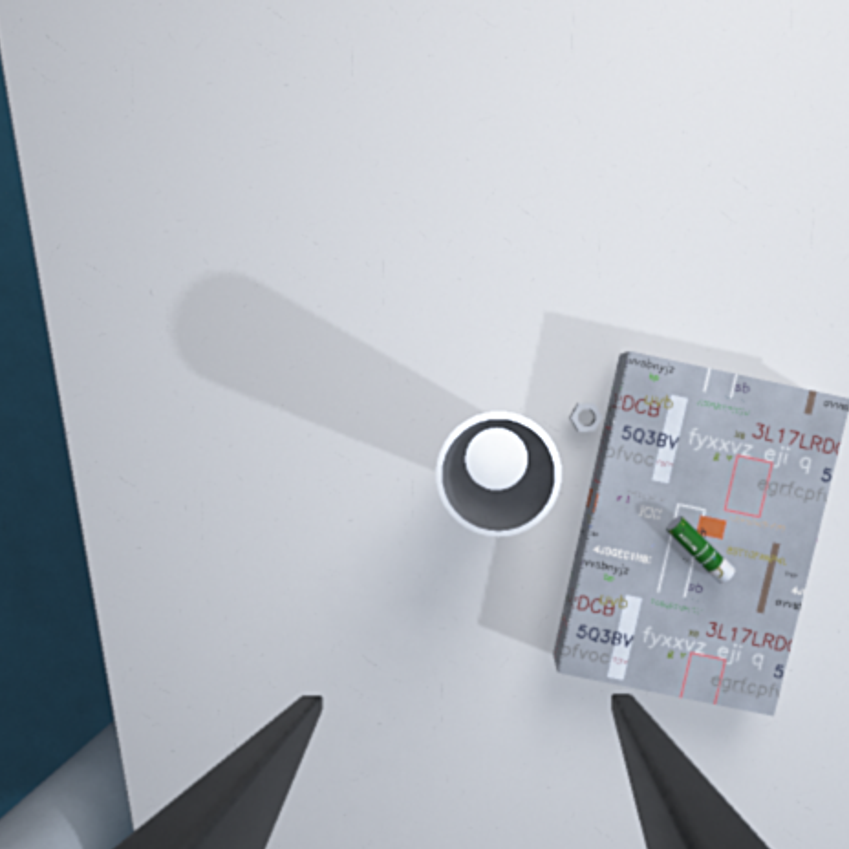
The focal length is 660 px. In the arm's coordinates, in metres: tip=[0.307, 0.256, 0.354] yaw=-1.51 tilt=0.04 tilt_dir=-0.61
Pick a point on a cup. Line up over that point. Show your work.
Cup: at (498, 474)
Going straight down, the gripper lands at: (479, 508)
Offset right in the image ~ 0.013 m
Offset up in the image ~ 0.014 m
Image right, in the arm's axes = (cos(yaw), sin(yaw)) = (cos(-1.51), sin(-1.51)) = (0.061, -0.998)
Image up, in the arm's axes = (-sin(yaw), cos(yaw)) = (0.998, 0.061)
Move = offset right * image right + offset up * image up = 0.013 * (0.061, -0.998) + 0.014 * (0.998, 0.061) = (0.015, -0.012) m
Target = tip + move = (0.307, 0.256) + (0.015, -0.012) = (0.322, 0.244) m
Distance to move = sqrt(0.015**2 + (-0.012)**2) = 0.019 m
Lined up to begin with (within 0.02 m)? 0.019 < 0.02, so yes
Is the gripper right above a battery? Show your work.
Battery: at (699, 549)
Going straight down, the gripper lands at: (479, 508)
Offset right in the image ~ 0.141 m
Offset up in the image ~ -0.031 m
Image right, in the arm's axes = (cos(yaw), sin(yaw)) = (cos(-1.51), sin(-1.51)) = (0.061, -0.998)
Image up, in the arm's axes = (-sin(yaw), cos(yaw)) = (0.998, 0.061)
Move = offset right * image right + offset up * image up = 0.141 * (0.061, -0.998) + (-0.031) * (0.998, 0.061) = (-0.022, -0.143) m
Target = tip + move = (0.307, 0.256) + (-0.022, -0.143) = (0.285, 0.113) m
Distance to move = sqrt((-0.022)**2 + (-0.143)**2) = 0.145 m
Lined up (within 0.02 m)? 0.145 >= 0.02, so no
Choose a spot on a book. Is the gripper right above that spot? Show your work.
Book: at (734, 498)
Going straight down, the gripper lands at: (479, 508)
Offset right in the image ~ 0.169 m
Offset up in the image ~ 0.000 m
Image right, in the arm's axes = (cos(yaw), sin(yaw)) = (cos(-1.51), sin(-1.51)) = (0.061, -0.998)
Image up, in the arm's axes = (-sin(yaw), cos(yaw)) = (0.998, 0.061)
Move = offset right * image right + offset up * image up = 0.169 * (0.061, -0.998) + 0.000 * (0.998, 0.061) = (0.010, -0.169) m
Target = tip + move = (0.307, 0.256) + (0.010, -0.169) = (0.317, 0.087) m
Distance to move = sqrt(0.010**2 + (-0.169)**2) = 0.169 m
Lined up (within 0.02 m)? 0.169 >= 0.02, so no
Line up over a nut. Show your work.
Nut: at (595, 418)
Going straight down, the gripper lands at: (479, 508)
Offset right in the image ~ 0.080 m
Offset up in the image ~ 0.054 m
Image right, in the arm's axes = (cos(yaw), sin(yaw)) = (cos(-1.51), sin(-1.51)) = (0.061, -0.998)
Image up, in the arm's axes = (-sin(yaw), cos(yaw)) = (0.998, 0.061)
Move = offset right * image right + offset up * image up = 0.080 * (0.061, -0.998) + 0.054 * (0.998, 0.061) = (0.059, -0.077) m
Target = tip + move = (0.307, 0.256) + (0.059, -0.077) = (0.366, 0.179) m
Distance to move = sqrt(0.059**2 + (-0.077)**2) = 0.097 m
Lined up to begin with (within 0.02 m)? 0.097 >= 0.02, so no
